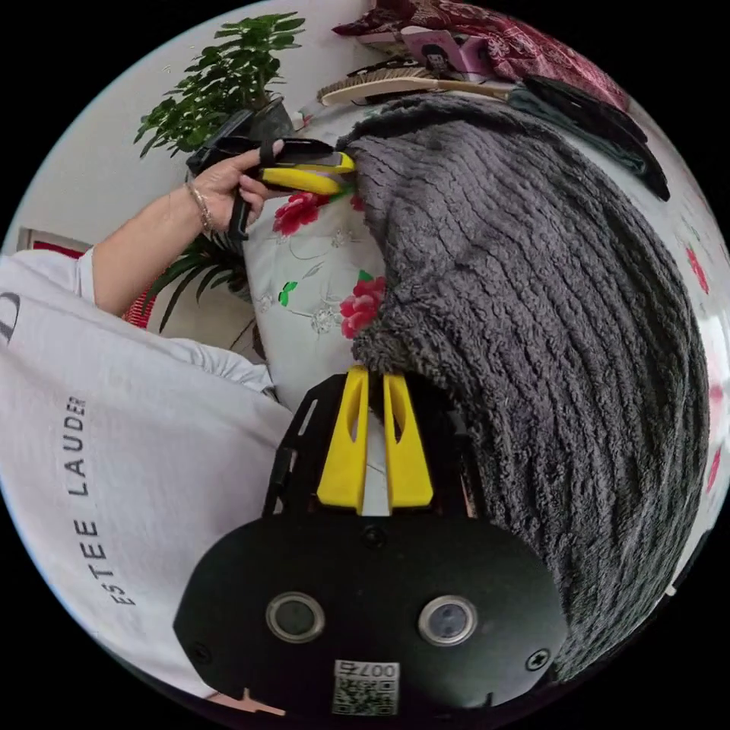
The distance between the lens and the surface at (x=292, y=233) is 30 centimeters.
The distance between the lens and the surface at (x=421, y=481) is 6 centimeters.
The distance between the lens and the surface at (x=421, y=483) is 6 centimeters.
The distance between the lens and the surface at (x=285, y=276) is 28 centimeters.
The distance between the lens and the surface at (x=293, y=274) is 28 centimeters.
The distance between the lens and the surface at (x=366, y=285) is 23 centimeters.
